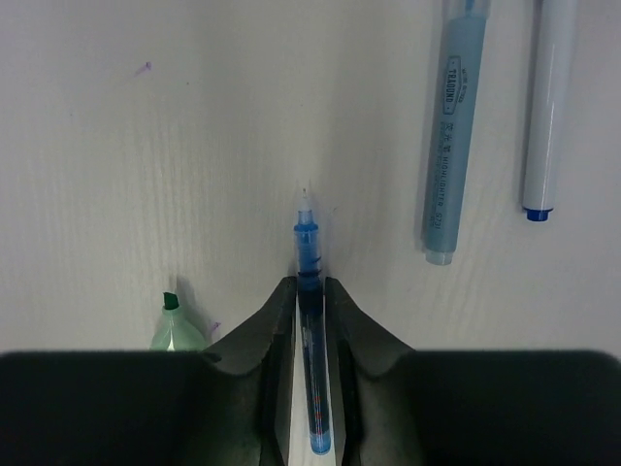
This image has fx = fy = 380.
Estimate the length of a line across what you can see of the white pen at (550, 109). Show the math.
Physical size ~ 1.1 cm
Opposite edges: (532, 108), (564, 111)
Size in pixels = sqrt((564 - 532)**2 + (111 - 108)**2) = 32 px
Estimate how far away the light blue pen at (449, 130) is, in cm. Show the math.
Physical size ~ 1.1 cm
Opposite edges: (437, 129), (471, 133)
Size in pixels = sqrt((471 - 437)**2 + (133 - 129)**2) = 34 px
Depth = focal length * physical size / size in pixels = 380 * 1.1 / 34 = 12.3 cm
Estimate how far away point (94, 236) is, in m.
0.141
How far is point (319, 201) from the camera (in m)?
0.139
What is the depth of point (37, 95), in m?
0.124
